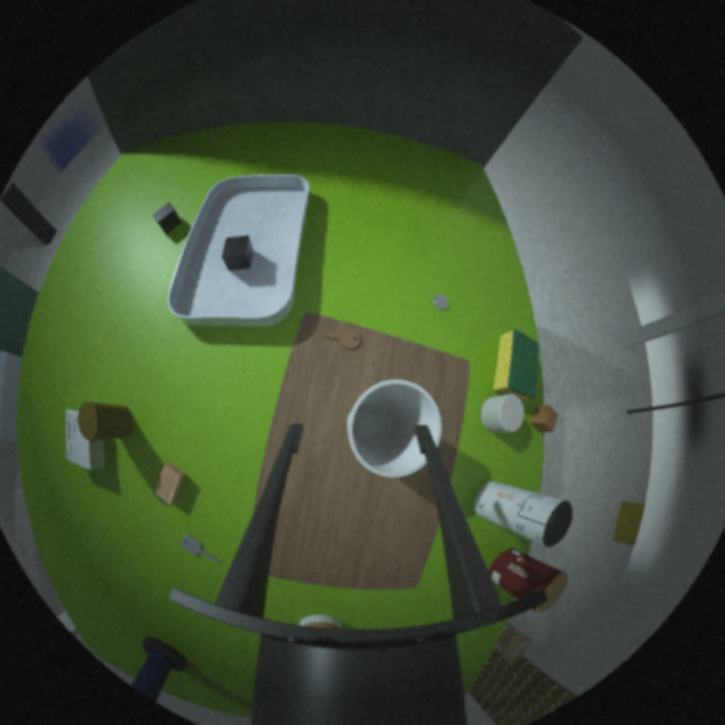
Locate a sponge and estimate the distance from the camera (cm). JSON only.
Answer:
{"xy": [517, 365], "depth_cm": 29.0}

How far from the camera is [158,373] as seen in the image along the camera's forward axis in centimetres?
23.2

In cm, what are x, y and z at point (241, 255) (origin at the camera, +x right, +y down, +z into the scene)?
(-14.3, -12.6, 24.9)

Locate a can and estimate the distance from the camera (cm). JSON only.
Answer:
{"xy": [524, 513], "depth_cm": 18.6}

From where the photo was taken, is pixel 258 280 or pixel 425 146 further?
pixel 425 146

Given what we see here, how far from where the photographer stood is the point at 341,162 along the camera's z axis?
0.36 m

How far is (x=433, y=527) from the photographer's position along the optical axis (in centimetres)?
25.9

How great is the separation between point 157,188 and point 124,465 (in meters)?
0.49

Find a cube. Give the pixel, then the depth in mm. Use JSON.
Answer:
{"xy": [237, 253], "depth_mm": 247}

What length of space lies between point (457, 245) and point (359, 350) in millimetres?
253

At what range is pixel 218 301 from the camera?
26.2 cm

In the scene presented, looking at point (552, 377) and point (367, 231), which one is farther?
point (552, 377)

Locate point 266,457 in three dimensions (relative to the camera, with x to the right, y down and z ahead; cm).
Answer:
(-10.5, 10.4, 24.2)

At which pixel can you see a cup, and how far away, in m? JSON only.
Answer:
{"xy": [391, 427], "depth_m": 0.272}

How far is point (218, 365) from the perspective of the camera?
9.89 inches

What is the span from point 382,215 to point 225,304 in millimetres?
266

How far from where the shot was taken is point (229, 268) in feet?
0.88

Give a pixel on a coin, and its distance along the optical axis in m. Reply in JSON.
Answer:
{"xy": [440, 302], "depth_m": 0.323}

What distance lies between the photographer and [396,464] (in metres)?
0.20

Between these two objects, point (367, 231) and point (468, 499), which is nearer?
point (468, 499)

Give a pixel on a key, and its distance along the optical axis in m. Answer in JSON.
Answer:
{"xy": [196, 546], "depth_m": 0.193}

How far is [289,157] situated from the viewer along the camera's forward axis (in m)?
0.34

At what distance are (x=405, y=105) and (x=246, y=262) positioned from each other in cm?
51.4
